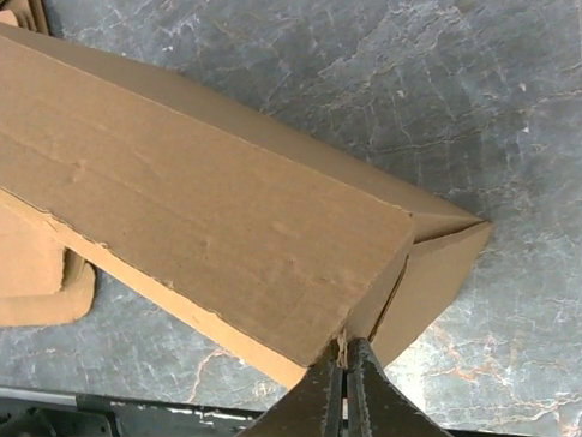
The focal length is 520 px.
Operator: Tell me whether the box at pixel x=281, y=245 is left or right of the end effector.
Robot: Left, that's it.
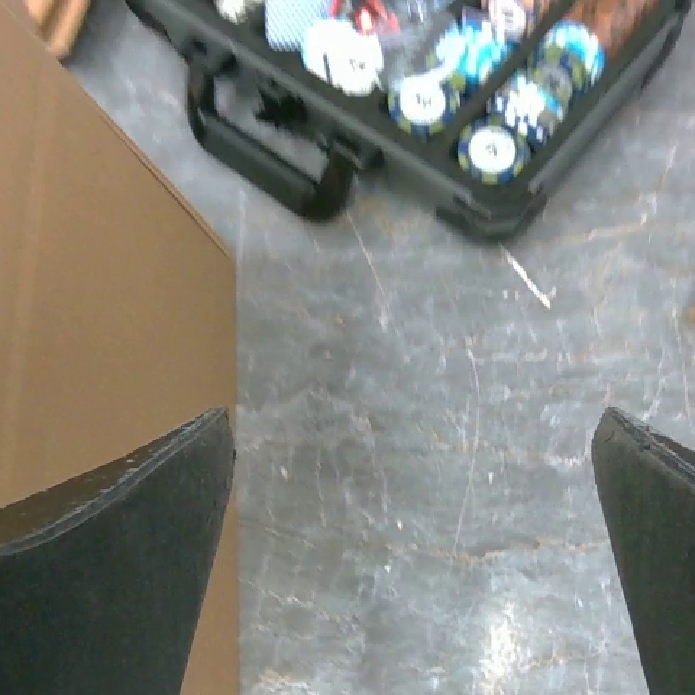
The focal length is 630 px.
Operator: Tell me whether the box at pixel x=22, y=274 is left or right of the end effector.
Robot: Left, that's it.
